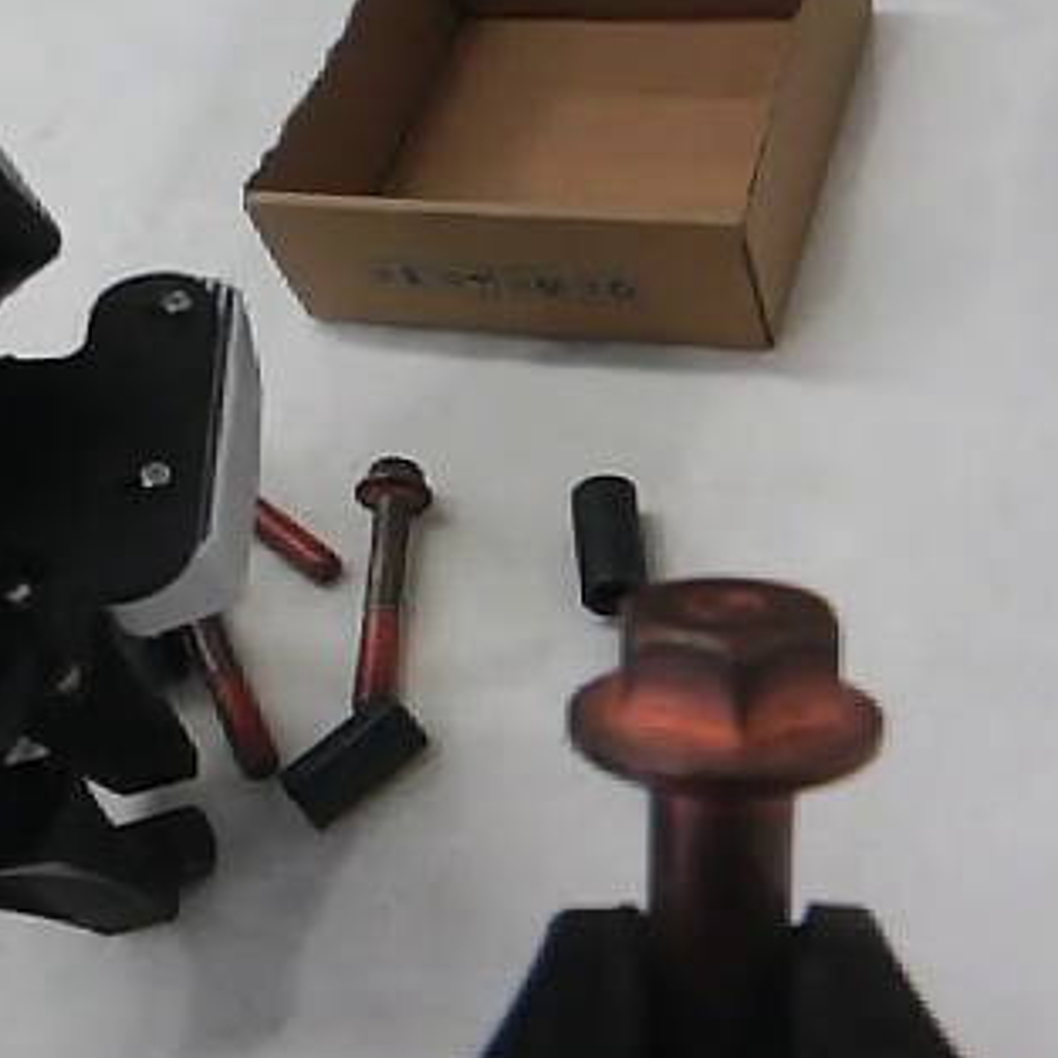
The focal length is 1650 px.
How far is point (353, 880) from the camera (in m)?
0.40
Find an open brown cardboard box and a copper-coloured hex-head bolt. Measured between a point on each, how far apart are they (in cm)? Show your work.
Open brown cardboard box: at (512, 282), depth ≈ 46.5 cm
Copper-coloured hex-head bolt: at (725, 735), depth ≈ 9.4 cm
Offset across the image ≈ 9.6 cm
Depth offset = 46.5 − 9.4 = 37.1 cm
Distance = √(offset across the image² + depth offset²) = √(9.6² + 37.1²) = 38.3 cm
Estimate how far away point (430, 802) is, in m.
0.41
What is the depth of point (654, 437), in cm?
45.9
